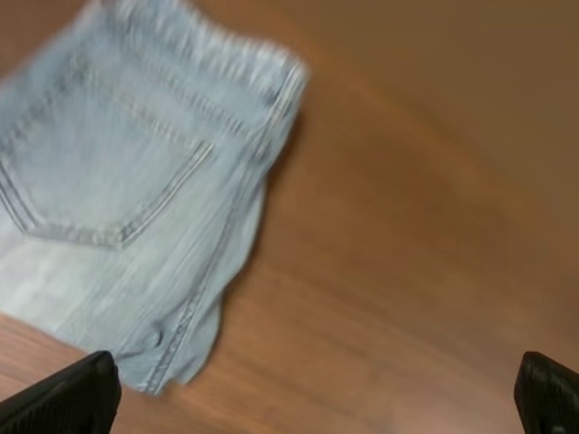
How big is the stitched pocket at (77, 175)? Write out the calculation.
Real size ≈ 13.3 cm
Edge pixels: (26, 232), (143, 103)
Apparent size = sqrt((143 - 26)^2 + (232 - 103)^2) = 174 px
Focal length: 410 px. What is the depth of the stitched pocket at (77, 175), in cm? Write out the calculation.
Depth = focal length * real size / apparent size = 410 * 13.3 / 174 = 31.3 cm
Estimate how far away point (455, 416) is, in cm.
41.7
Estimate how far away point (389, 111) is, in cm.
47.5
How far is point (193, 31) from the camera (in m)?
0.354
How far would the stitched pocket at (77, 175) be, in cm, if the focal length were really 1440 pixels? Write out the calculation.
Depth = focal length * real size / apparent size = 1440 * 13.3 / 174 = 110.1 cm
